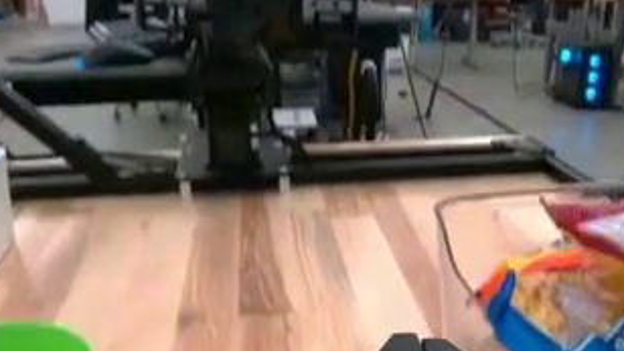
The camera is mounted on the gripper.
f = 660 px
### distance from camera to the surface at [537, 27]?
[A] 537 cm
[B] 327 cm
A

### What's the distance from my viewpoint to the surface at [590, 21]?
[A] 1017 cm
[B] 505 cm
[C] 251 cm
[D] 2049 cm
B

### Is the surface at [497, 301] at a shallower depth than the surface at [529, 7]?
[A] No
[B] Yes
B

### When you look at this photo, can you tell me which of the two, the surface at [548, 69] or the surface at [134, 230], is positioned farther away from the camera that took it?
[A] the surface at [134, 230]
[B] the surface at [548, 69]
B

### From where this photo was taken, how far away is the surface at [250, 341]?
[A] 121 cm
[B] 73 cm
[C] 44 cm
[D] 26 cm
C

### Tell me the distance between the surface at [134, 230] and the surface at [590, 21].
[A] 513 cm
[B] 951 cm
A

